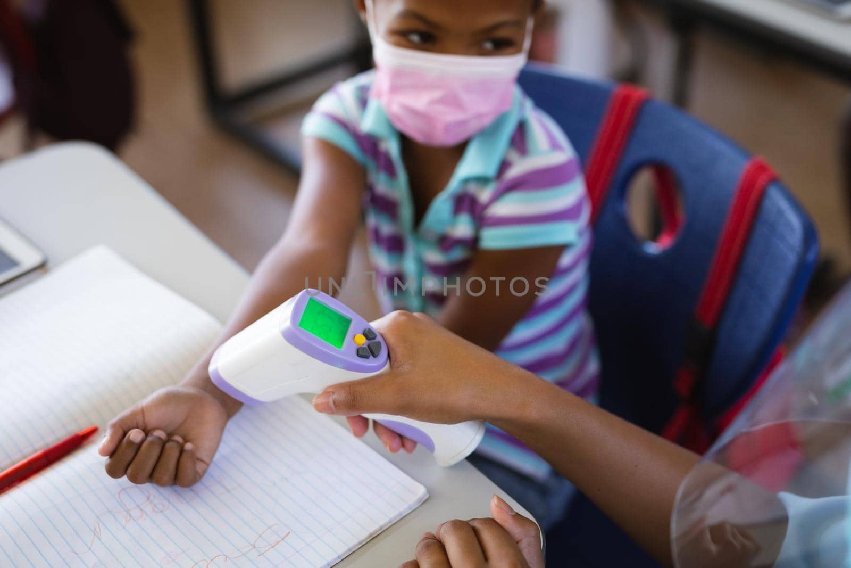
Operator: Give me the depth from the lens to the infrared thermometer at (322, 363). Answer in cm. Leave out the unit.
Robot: 83.6
